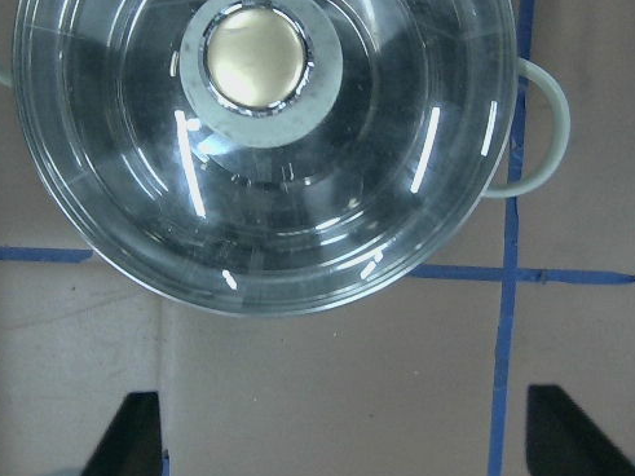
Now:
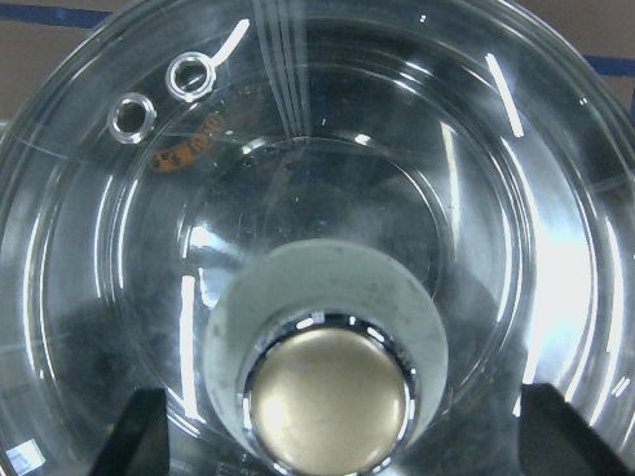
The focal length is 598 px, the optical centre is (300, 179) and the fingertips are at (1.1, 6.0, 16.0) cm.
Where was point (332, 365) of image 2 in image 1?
[255, 29]
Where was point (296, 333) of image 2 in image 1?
[234, 10]
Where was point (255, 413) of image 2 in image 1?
[208, 60]
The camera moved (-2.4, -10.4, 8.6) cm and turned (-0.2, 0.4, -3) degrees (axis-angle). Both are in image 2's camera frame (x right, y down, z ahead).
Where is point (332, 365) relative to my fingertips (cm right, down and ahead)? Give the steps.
Match in image 1: (255, 29)
Lens distortion: small
Corrected for the turn = (255, 29) rotated by (0.2, -0.4, 3) degrees = (259, 24)
Disparity in y = 24 - 365 = -341 px
Pixels from centre = 24 - 179 = -155 px
Depth = (focal length * move down - pixels from centre * move ahead) / disparity = (598 * (-10.4) - (-155) * 8.6) / (-341) = (-6219.2 - (-1333)) / (-341) = -4886.2 / (-341) = 14.3 cm
Right of the camera = (x - centre x) * depth / focal length = (332 - 300) * 14.3 / 598 = 0.8 cm
Down from the camera = (y - centre y) * depth / focal length = (365 - 179) * 14.3 / 598 = 4.4 cm
Offset = (right, down, depth) - fingertips = (0.8, 4.4, 14.3) - (1.1, 6.0, 16.0) = (-0.3, -1.6, -1.7) cm
Is that point where the fingertips would close? maybe
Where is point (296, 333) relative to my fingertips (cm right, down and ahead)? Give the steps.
Match in image 1: (234, 10)
Lens distortion: small
Corrected for the turn = (234, 10) rotated by (0.2, -0.4, 3) degrees = (239, 4)
Disparity in y = 4 - 333 = -329 px
Pixels from centre = 4 - 179 = -175 px
Depth = (focal length * move down - pixels from centre * move ahead) / disparity = (598 * (-10.4) - (-175) * 8.6) / (-329) = (-6219.2 - (-1505)) / (-329) = -4714.2 / (-329) = 14.3 cm
Right of the camera = (x - centre x) * depth / focal length = (296 - 300) * 14.3 / 598 = -0.1 cm
Down from the camera = (y - centre y) * depth / focal length = (333 - 179) * 14.3 / 598 = 3.7 cm
Offset = (right, down, depth) - fingertips = (-0.1, 3.7, 14.3) - (1.1, 6.0, 16.0) = (-1.2, -2.3, -1.7) cm
Is that point where the fingertips would close? no
